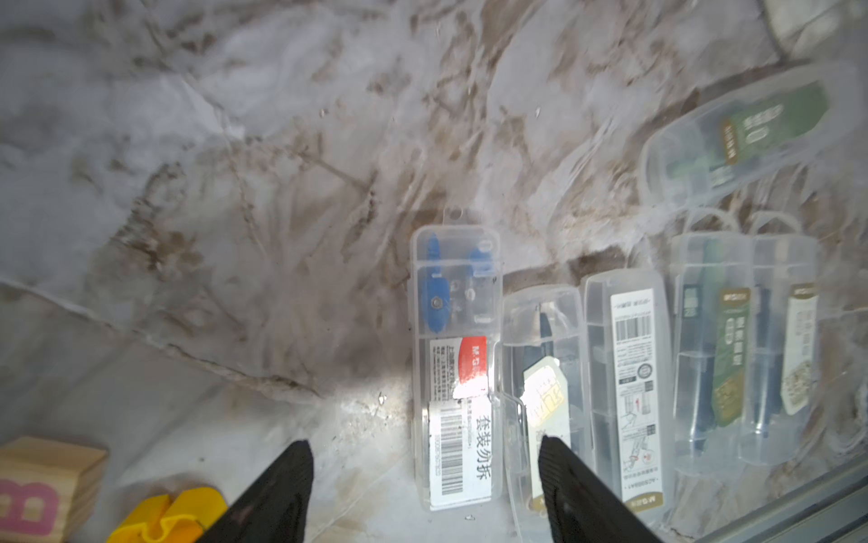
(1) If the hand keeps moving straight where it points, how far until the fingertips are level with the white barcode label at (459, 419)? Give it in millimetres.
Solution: 38
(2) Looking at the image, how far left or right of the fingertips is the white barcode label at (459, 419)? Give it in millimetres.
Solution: 14 to the right
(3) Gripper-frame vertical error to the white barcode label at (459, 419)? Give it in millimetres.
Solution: 29 down
